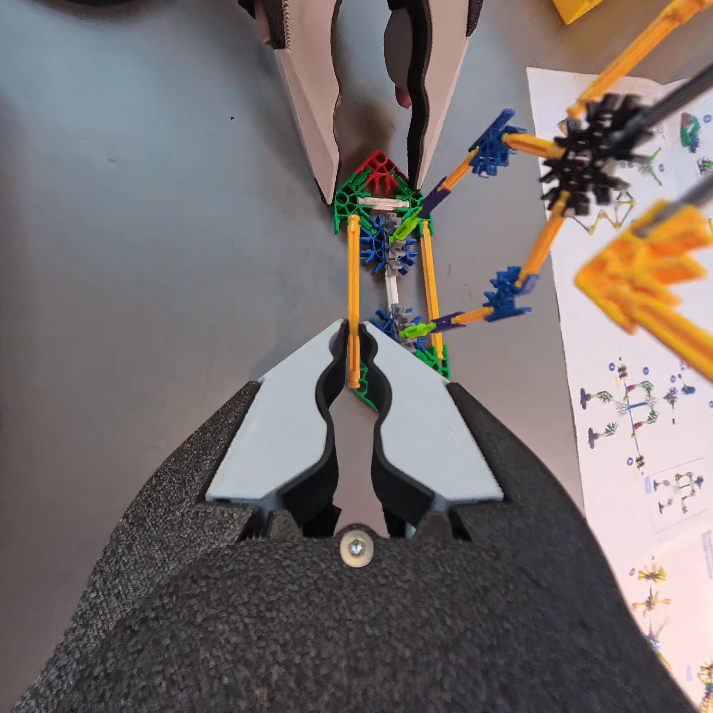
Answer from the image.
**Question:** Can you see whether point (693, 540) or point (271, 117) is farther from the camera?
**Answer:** point (693, 540)

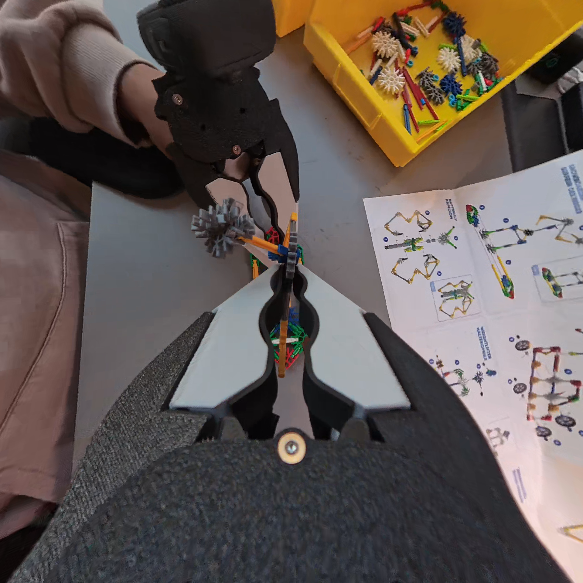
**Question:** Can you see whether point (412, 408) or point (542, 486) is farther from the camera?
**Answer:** point (542, 486)

